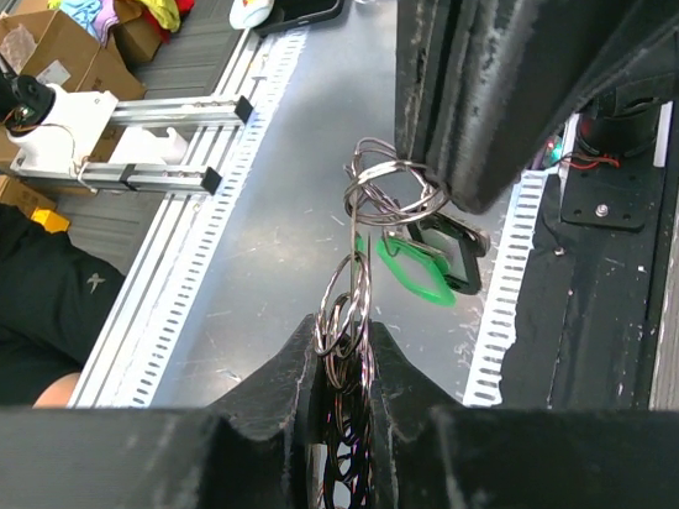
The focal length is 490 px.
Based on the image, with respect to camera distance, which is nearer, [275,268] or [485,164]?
[485,164]

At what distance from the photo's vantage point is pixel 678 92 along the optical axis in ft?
1.144

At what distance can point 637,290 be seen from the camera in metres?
0.395

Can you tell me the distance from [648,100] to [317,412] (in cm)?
38.8

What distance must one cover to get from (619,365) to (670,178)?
0.178 m

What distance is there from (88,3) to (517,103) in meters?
2.616

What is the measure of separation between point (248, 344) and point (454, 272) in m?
0.406

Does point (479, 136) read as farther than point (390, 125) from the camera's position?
No

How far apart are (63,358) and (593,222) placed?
74.9 centimetres

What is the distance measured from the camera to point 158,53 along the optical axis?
2.433 m

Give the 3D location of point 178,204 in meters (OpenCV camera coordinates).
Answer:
(-0.219, -0.068, 0.667)

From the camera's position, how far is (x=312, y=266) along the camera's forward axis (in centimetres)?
53.4

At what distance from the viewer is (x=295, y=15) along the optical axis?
2.366 ft

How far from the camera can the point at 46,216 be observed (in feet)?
6.723

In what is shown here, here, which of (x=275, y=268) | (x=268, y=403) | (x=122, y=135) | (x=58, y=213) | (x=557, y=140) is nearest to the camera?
(x=268, y=403)

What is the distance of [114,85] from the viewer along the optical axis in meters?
2.180

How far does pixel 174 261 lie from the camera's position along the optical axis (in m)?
0.624

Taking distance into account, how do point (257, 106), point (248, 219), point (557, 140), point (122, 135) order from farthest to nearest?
point (122, 135) > point (257, 106) > point (248, 219) > point (557, 140)

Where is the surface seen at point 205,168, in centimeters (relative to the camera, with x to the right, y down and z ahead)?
(-17.2, -11.0, 63.0)

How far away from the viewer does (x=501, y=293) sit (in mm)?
438

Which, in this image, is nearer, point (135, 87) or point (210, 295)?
point (210, 295)

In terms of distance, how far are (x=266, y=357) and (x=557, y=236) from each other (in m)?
0.313

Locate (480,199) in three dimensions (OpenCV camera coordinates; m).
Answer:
(0.026, -0.010, 0.089)
